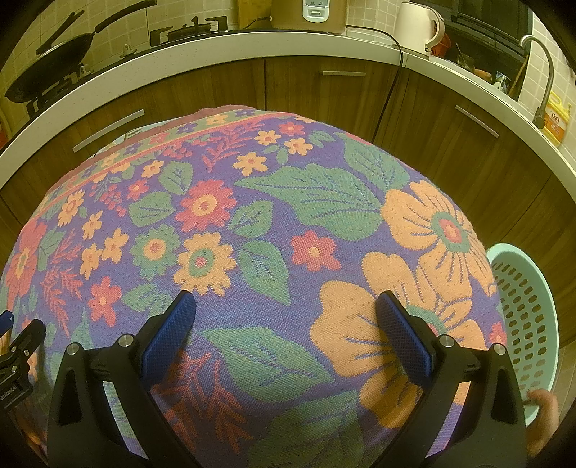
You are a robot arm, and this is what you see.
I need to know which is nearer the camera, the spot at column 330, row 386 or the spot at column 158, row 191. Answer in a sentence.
In the depth comparison of the spot at column 330, row 386 and the spot at column 158, row 191, the closer one is the spot at column 330, row 386.
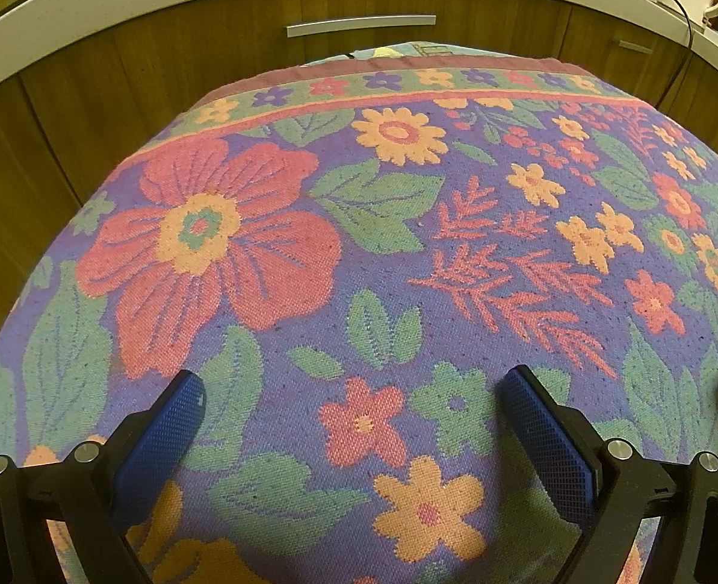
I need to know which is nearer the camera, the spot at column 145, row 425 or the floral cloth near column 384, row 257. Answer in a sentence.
In the depth comparison of the spot at column 145, row 425 and the floral cloth near column 384, row 257, the closer one is the spot at column 145, row 425.
